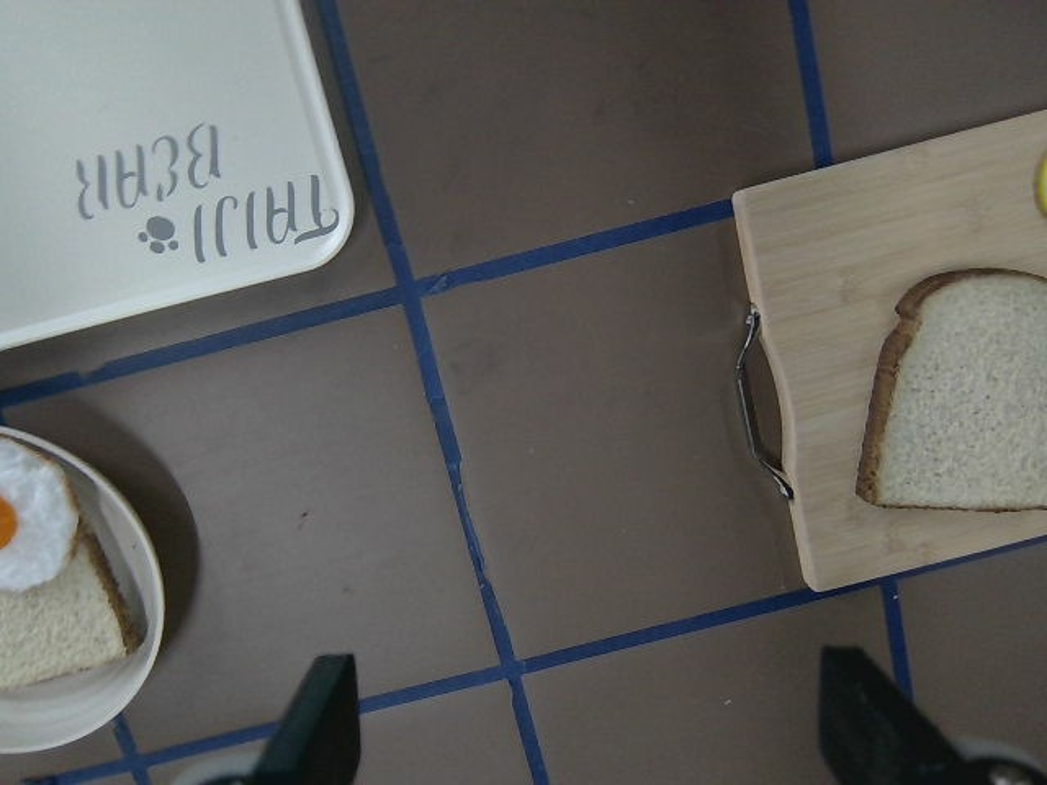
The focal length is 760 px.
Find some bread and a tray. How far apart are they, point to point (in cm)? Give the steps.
Bread: at (957, 404), depth ≈ 42.2 cm
Tray: at (175, 170), depth ≈ 39.6 cm
Difference across the image ≈ 44.3 cm
Depth difference = 42.2 - 39.6 = 2.6 cm
Total distance = √(difference across the image² + depth difference²) = √(44.3² + 2.6²) = 44.4 cm
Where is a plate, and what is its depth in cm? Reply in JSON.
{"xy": [44, 715], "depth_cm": 44.8}
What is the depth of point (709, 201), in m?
0.411
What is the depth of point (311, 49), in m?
0.382
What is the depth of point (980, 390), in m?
0.421
